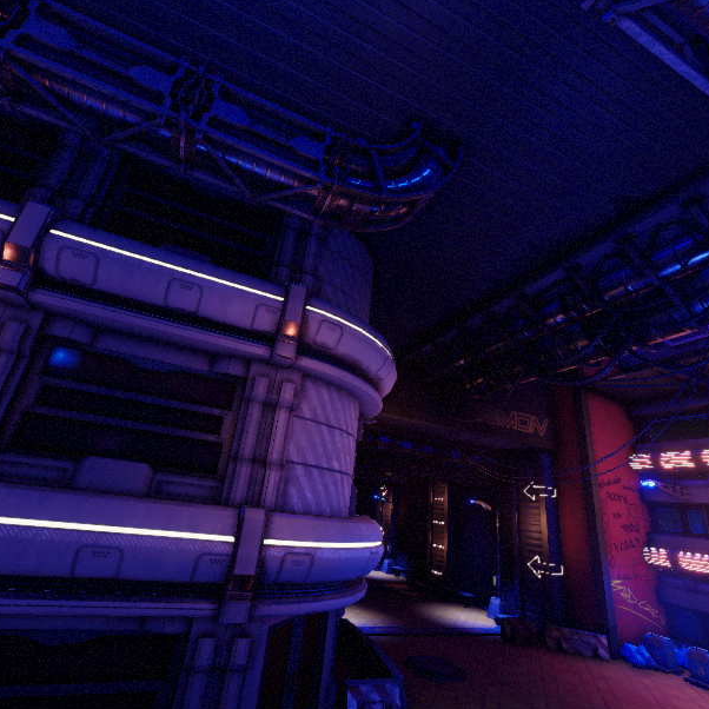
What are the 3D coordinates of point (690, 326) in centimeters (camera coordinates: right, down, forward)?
(896, -74, 1016)

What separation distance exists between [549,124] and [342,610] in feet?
41.3

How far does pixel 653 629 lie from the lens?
18457 mm

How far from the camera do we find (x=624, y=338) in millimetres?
11175

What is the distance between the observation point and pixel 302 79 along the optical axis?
7491 millimetres

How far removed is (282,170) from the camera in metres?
6.53

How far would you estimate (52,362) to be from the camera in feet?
23.5

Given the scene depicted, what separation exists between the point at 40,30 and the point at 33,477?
682 centimetres

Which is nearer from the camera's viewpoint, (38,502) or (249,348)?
(38,502)

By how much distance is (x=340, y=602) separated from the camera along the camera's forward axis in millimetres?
7685

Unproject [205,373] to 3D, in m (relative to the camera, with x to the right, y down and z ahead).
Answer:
(-3.23, 0.42, 8.12)

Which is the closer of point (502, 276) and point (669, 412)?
point (502, 276)

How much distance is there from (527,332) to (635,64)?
8.39 metres

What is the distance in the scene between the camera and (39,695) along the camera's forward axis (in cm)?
574

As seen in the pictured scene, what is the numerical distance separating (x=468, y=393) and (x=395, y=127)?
1294cm

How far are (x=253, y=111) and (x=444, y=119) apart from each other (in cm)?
398

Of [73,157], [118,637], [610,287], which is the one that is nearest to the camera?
[118,637]

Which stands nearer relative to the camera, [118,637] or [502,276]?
[118,637]

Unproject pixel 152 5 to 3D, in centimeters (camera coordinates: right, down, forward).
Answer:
(-355, -614, 658)

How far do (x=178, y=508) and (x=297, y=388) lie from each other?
3.29m

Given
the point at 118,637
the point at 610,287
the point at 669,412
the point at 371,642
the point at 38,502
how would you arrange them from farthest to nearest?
the point at 669,412 → the point at 371,642 → the point at 610,287 → the point at 118,637 → the point at 38,502

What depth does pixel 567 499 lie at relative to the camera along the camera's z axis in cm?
2079

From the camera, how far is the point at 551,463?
2196 centimetres
